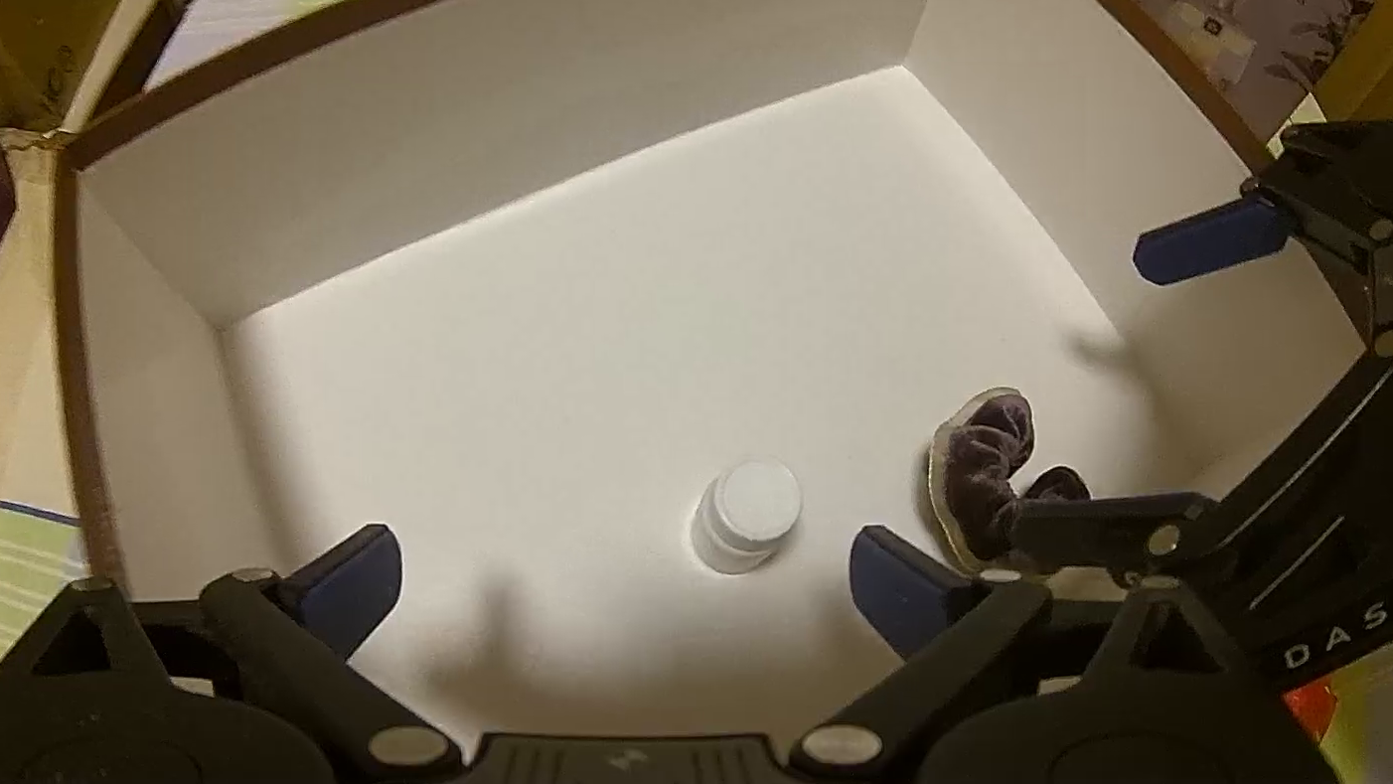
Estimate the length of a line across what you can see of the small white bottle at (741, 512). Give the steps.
Real span ≈ 2.6 cm
Edges: (709, 485), (781, 545)
Apparent span = √((781 - 709)² + (545 - 485)²) = 94 px
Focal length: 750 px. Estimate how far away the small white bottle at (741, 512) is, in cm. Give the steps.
Depth = focal length · real span / apparent span = 750 · 2.6 / 94 = 20.7 cm
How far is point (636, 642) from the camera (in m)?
0.224
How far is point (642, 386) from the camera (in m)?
0.261
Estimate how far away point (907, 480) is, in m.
0.245
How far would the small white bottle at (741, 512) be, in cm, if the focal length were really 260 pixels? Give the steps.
Depth = focal length · real span / apparent span = 260 · 2.6 / 94 = 7.2 cm
